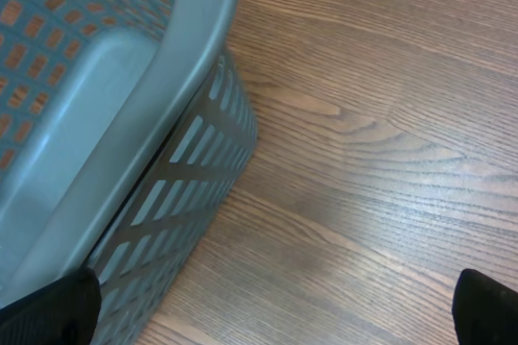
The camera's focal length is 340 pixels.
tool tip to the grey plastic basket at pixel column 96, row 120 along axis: 307 millimetres
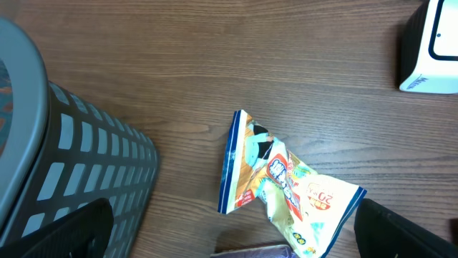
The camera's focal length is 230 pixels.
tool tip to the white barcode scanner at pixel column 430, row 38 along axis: 249 millimetres
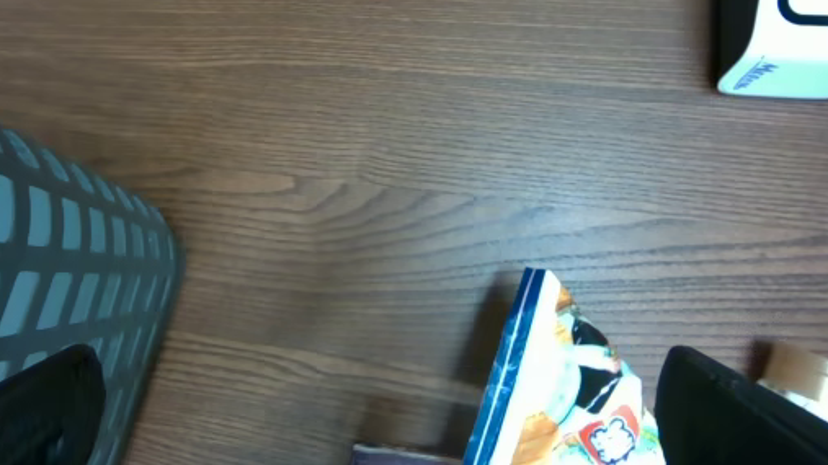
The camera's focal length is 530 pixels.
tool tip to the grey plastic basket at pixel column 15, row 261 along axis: 94 millimetres
